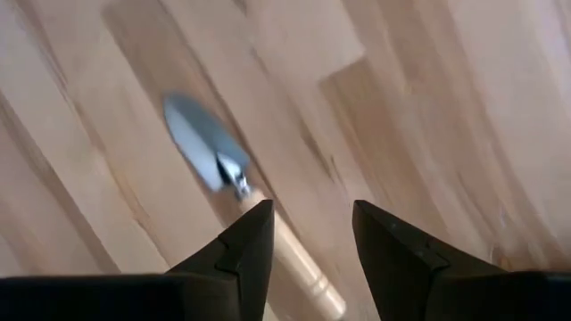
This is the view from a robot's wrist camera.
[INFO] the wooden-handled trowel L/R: left
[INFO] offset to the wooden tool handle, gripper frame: 1.1 cm left, 6.7 cm down and 6.0 cm forward
